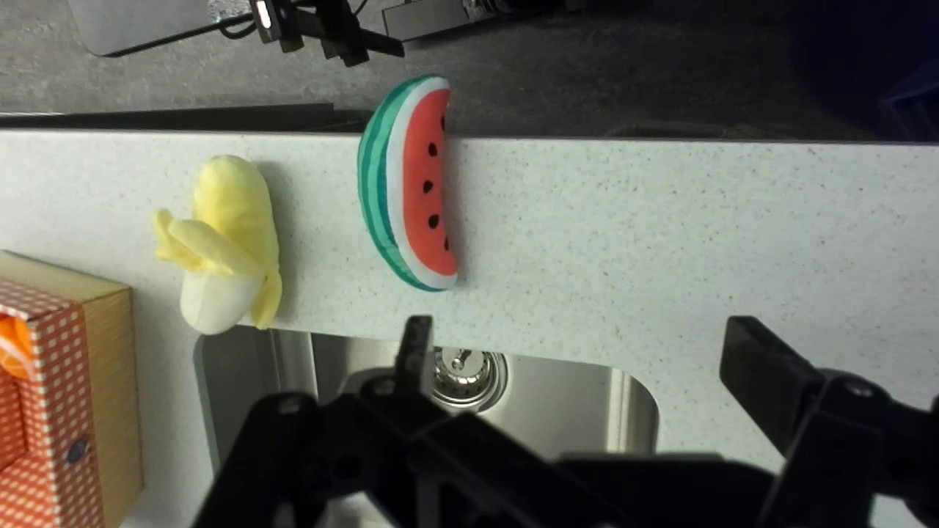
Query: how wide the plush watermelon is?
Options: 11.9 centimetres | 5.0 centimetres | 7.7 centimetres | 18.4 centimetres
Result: 5.0 centimetres
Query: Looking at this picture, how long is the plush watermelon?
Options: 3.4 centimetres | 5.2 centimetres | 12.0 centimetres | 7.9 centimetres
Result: 12.0 centimetres
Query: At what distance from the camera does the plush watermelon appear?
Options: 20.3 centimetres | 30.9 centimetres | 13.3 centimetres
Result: 30.9 centimetres
